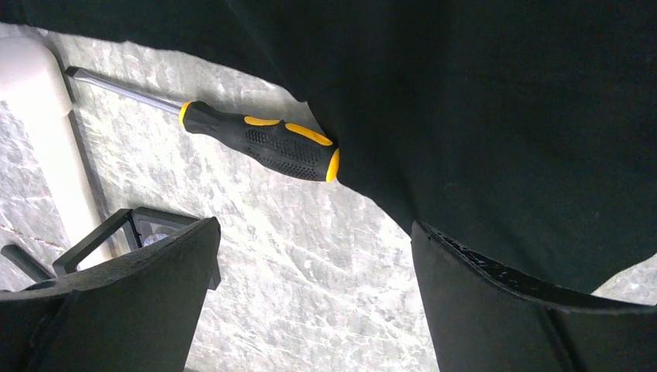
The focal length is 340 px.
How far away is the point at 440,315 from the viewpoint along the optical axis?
109 millimetres

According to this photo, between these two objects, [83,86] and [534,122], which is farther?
[83,86]

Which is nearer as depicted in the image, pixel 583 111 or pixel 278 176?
pixel 583 111

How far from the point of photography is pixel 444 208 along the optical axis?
0.195 m

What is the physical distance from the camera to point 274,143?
0.185 m

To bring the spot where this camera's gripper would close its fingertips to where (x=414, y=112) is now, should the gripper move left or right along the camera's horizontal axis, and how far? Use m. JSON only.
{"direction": "right", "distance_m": 0.049}

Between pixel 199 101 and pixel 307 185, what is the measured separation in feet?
0.280

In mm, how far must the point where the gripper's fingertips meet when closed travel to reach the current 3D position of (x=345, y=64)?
80

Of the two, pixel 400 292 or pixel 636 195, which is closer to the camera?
pixel 636 195

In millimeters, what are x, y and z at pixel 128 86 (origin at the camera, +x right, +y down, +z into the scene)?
(-134, -69, 223)

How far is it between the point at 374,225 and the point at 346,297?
3.05 inches

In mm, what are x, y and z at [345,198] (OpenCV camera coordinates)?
(12, 7, 221)

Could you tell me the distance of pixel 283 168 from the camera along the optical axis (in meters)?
0.191

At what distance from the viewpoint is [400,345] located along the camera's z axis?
27.7 cm

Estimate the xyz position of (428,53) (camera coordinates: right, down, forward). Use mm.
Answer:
(45, -60, 148)

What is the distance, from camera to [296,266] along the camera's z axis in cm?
26.6

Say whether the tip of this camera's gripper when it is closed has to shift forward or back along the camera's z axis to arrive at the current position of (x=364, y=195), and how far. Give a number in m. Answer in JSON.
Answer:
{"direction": "forward", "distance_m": 0.066}

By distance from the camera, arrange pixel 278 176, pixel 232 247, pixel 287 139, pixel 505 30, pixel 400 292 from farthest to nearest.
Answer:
pixel 232 247
pixel 400 292
pixel 278 176
pixel 287 139
pixel 505 30

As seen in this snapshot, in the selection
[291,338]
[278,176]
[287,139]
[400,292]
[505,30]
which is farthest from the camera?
[291,338]

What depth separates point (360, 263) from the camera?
0.803 feet

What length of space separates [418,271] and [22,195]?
0.383 meters

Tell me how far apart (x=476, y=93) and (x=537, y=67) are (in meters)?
0.027

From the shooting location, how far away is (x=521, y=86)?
0.507 feet

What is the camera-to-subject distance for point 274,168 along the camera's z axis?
0.634ft

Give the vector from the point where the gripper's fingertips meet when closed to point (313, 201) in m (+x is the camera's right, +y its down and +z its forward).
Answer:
(-0.004, -0.008, 0.080)

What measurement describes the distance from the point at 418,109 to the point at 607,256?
5.47 inches

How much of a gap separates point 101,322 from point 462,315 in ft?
0.292
